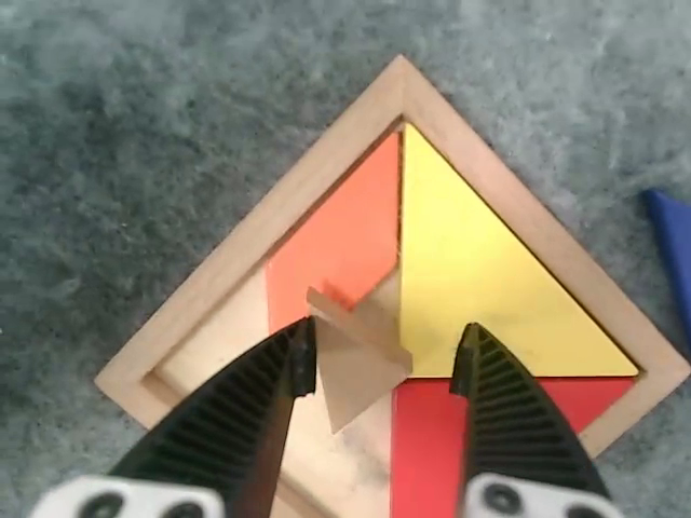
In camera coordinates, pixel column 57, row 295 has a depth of 14 cm.
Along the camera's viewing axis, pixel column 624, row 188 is 14 cm out.
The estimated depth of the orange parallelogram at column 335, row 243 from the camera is 13 cm.
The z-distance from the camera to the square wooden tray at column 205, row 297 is 14 cm.
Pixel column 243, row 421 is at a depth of 9 cm.
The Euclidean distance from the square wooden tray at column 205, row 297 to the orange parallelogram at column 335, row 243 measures 4 cm.
